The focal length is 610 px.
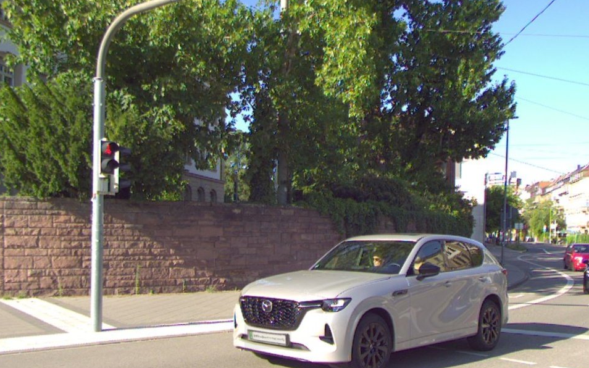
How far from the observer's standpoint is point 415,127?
34173 millimetres

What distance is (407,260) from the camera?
8047 millimetres

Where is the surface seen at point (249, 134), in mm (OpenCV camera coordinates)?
(-1340, -1356, 17921)

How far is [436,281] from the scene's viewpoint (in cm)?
804

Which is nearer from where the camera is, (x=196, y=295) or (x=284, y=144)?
(x=196, y=295)

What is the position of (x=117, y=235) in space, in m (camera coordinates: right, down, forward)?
(-4.42, 1.23, 14.98)

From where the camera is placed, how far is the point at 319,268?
27.1 feet

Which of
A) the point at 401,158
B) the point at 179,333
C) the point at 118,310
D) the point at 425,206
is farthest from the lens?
the point at 401,158

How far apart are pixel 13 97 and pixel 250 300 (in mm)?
9571

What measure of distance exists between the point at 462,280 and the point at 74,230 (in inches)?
383

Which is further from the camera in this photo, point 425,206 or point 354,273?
point 425,206

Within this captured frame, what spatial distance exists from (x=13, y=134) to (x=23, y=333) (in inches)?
238

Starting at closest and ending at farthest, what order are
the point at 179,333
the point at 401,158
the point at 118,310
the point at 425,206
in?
the point at 179,333, the point at 118,310, the point at 425,206, the point at 401,158

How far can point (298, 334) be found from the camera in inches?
274

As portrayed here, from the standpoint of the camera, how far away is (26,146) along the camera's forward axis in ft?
47.3

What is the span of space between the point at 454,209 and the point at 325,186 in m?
6.19

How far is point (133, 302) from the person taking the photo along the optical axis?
13.3 metres

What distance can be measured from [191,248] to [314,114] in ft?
17.5

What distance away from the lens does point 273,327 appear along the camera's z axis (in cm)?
733

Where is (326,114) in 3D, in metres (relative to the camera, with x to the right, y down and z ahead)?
(0.87, -1.86, 17.71)

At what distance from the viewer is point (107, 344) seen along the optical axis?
8.84 meters

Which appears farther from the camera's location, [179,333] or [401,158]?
[401,158]

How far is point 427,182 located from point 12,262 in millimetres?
22781
